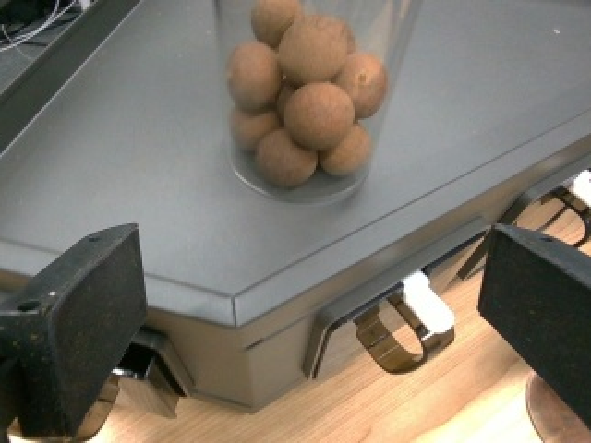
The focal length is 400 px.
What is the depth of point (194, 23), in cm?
23.7
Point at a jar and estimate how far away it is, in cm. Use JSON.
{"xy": [311, 50], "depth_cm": 11.3}
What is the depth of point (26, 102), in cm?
18.0
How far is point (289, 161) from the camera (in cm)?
14.3
